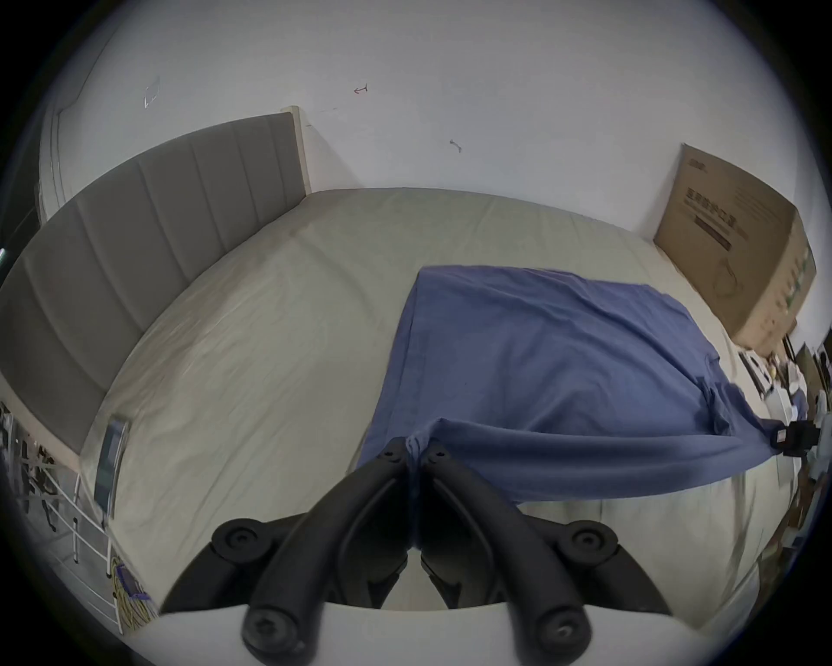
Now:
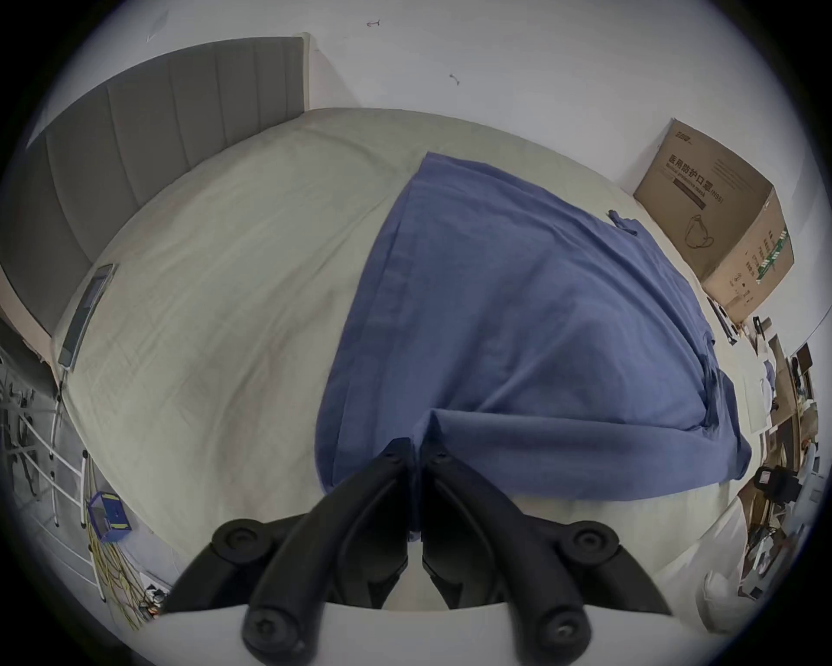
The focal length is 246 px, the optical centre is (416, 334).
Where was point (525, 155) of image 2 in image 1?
[543, 238]
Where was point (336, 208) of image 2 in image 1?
[332, 420]
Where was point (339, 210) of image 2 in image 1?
[334, 424]
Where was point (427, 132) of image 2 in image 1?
[433, 228]
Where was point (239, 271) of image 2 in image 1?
[250, 505]
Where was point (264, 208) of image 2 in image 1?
[257, 406]
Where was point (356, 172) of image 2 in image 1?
[351, 339]
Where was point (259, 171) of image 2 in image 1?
[250, 321]
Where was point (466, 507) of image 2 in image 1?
on the gripper
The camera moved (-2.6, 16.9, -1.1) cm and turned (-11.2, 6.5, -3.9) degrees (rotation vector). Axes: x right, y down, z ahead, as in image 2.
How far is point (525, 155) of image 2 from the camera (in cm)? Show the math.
Same point in image 1: (543, 238)
Lens distortion: too large to triangulate
Depth ~ 50.5 cm
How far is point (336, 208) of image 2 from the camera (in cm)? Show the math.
Same point in image 1: (332, 420)
Lens distortion: too large to triangulate
Depth ~ 23.4 cm
